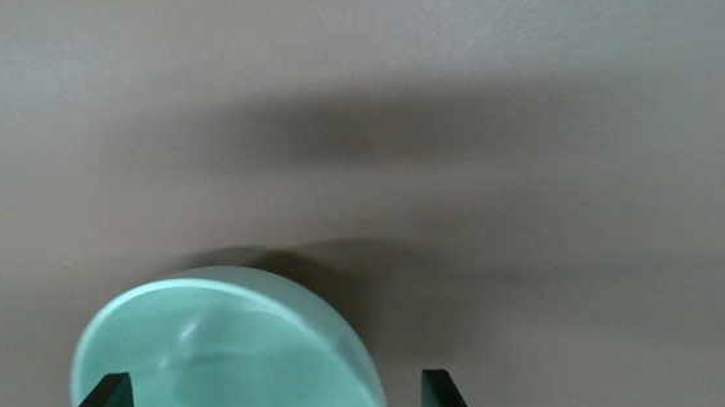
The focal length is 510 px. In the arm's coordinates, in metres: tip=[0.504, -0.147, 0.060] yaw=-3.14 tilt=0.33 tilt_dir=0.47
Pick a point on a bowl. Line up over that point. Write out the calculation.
Bowl: at (260, 401)
Spot straight below the gripper: (328, 296)
Offset right in the picture ≈ -0.030 m
Offset up in the picture ≈ -0.052 m
Picture right, in the arm's axes = (cos(yaw), sin(yaw)) = (cos(-3.14), sin(-3.14)) = (-1.000, -0.002)
Picture up, in the arm's axes = (-sin(yaw), cos(yaw)) = (0.002, -1.000)
Move = offset right * picture right + offset up * picture up = -0.030 * (-1.000, -0.002) + (-0.052) * (0.002, -1.000) = (0.030, 0.052) m
New position = tip + move = (0.504, -0.147) + (0.030, 0.052) = (0.534, -0.095) m
Length of the move = sqrt(0.030^2 + 0.052^2) = 0.060 m
Lined up before moving (within 0.02 m)? 0.060 >= 0.02, so no
